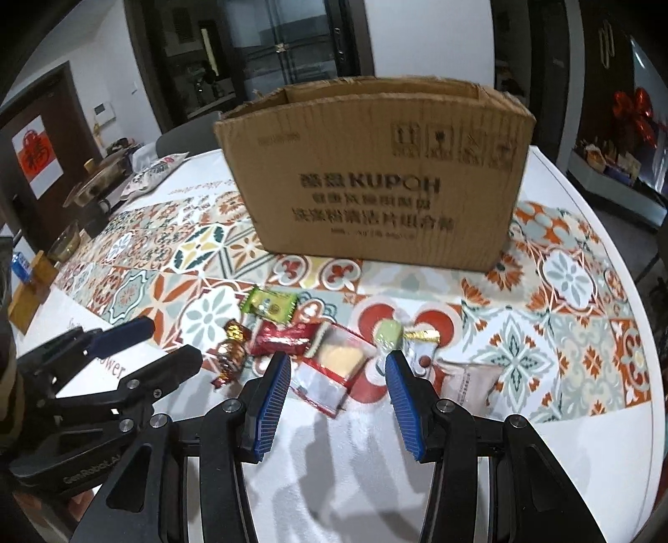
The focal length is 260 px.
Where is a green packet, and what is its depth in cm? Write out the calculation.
Pixel: (269, 306)
Edge pixels: (245, 297), (295, 311)
Size in the image = √((295 - 245)² + (311 - 297)²) = 52 px
Actual size ≈ 4.6 cm
Distance = focal length × actual size / size in the image = 260 × 4.6 / 52 = 23.0 cm
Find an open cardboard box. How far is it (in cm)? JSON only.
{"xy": [376, 184], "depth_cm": 17.2}
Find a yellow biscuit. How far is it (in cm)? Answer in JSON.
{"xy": [334, 368], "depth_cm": 17.2}
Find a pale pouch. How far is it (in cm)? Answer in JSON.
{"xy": [470, 382], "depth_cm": 13.2}
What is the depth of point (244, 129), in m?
0.154
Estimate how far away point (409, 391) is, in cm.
8.9
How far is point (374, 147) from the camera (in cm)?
14.8
